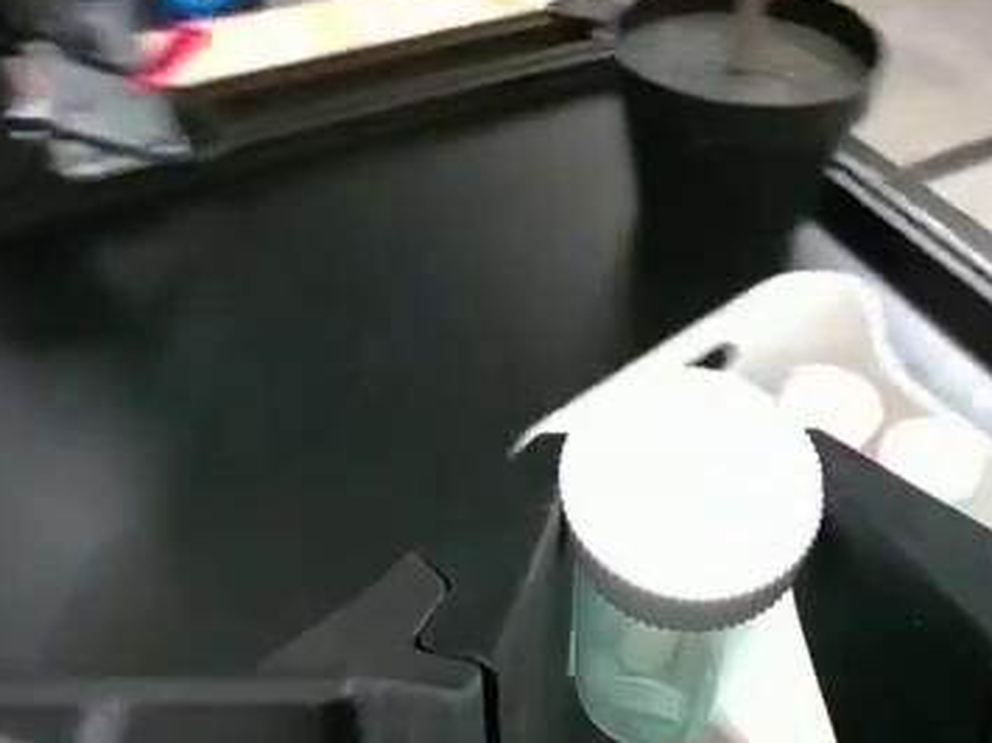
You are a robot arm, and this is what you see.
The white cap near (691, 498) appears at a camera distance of 85mm.
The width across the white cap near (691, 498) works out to 26mm.
